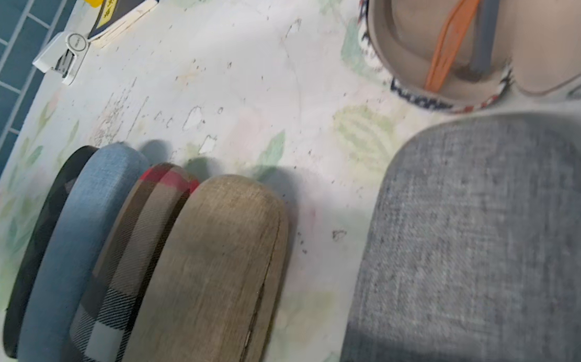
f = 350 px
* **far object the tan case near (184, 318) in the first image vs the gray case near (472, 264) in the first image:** The tan case.
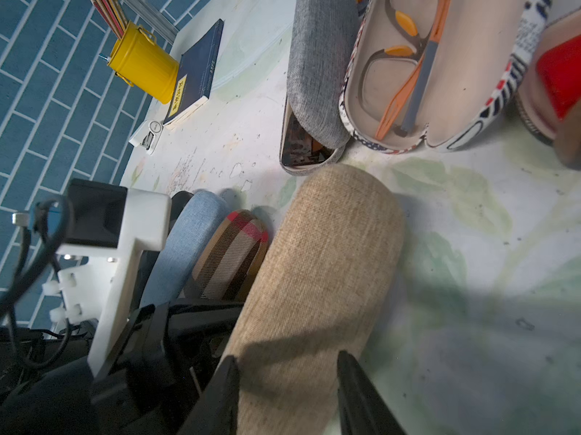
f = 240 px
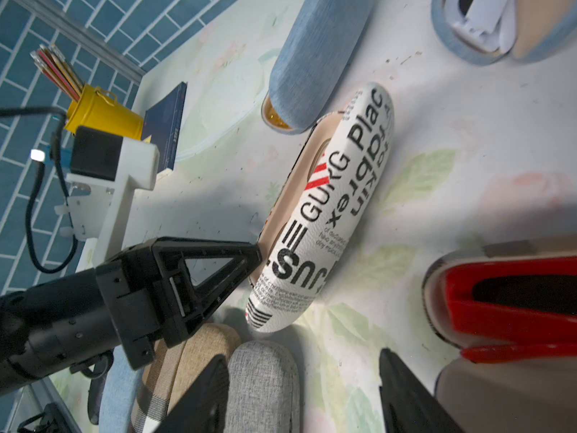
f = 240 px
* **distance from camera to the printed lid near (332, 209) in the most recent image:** 0.141 m.
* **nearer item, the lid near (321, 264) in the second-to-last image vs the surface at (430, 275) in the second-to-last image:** The lid near (321, 264) in the second-to-last image.
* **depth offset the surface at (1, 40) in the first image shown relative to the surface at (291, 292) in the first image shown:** 0.462 m.
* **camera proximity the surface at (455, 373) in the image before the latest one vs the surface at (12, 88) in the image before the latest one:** The surface at (455, 373) in the image before the latest one.
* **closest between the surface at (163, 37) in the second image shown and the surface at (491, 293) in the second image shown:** The surface at (491, 293) in the second image shown.
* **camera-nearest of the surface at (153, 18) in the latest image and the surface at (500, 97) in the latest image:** The surface at (500, 97) in the latest image.
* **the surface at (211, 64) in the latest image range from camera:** 0.467 m.
